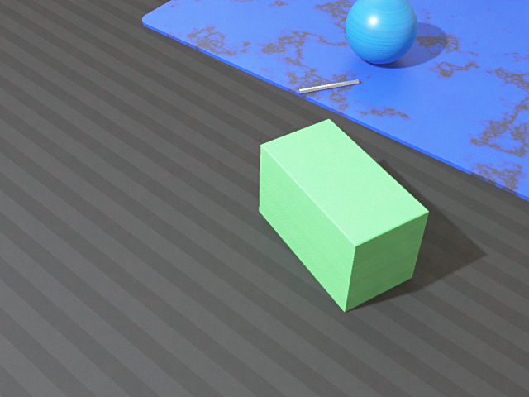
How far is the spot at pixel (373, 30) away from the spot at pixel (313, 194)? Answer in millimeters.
204

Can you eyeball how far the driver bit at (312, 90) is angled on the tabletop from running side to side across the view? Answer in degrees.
18

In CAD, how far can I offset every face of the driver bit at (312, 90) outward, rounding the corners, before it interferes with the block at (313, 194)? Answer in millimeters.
98

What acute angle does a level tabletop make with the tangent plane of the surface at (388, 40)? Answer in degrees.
78

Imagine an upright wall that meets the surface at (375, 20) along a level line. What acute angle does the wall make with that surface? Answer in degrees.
40

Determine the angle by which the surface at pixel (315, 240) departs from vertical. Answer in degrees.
0

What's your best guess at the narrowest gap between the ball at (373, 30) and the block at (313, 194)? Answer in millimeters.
132

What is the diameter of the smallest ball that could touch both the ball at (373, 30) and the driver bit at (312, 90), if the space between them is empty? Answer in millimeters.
19

